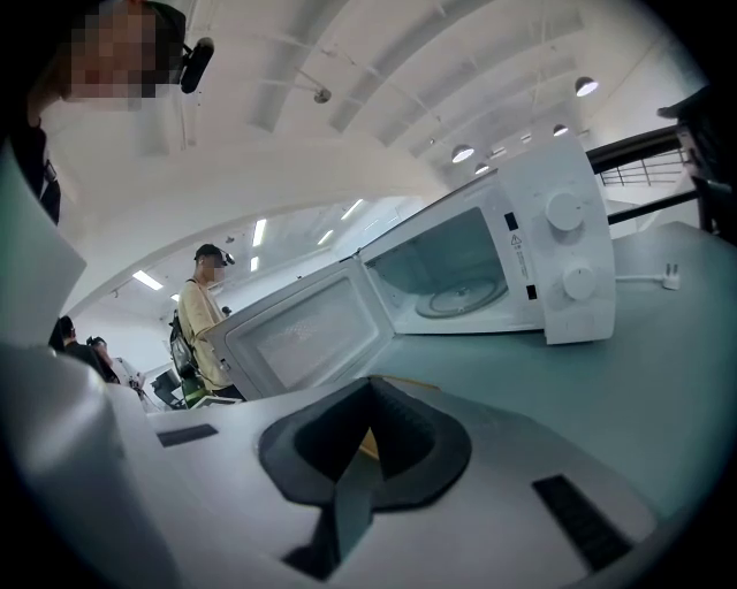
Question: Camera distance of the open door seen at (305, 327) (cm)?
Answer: 33.8 cm.

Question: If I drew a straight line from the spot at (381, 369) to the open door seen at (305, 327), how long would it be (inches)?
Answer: 7.3 in.

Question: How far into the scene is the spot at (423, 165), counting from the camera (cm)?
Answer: 501.2 cm.

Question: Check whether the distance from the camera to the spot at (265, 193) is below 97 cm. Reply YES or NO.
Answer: NO.

